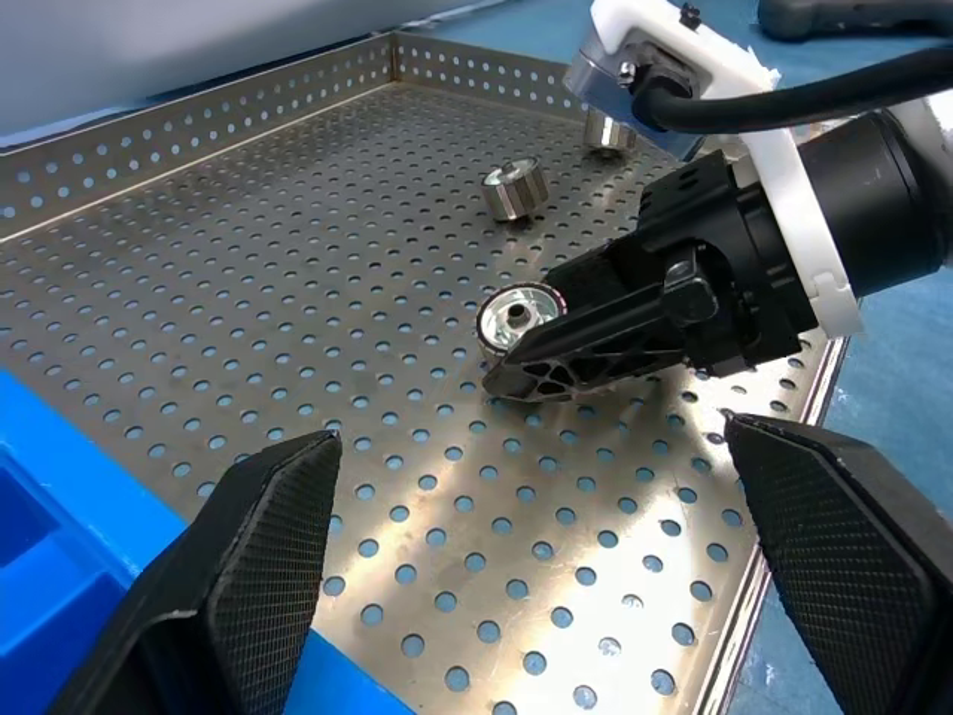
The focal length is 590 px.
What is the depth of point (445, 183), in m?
0.352
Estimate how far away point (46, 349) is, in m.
0.244
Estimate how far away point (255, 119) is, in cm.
41.0
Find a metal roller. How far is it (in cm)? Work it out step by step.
Location: (514, 186)
Endpoints: (485, 200), (544, 178)
Size in pixels = √((544 - 485)² + (200 - 178)²) = 63 px
Actual size ≈ 3.3 cm
Depth = focal length · actual size / size in pixels = 590 · 3.3 / 63 = 30.9 cm
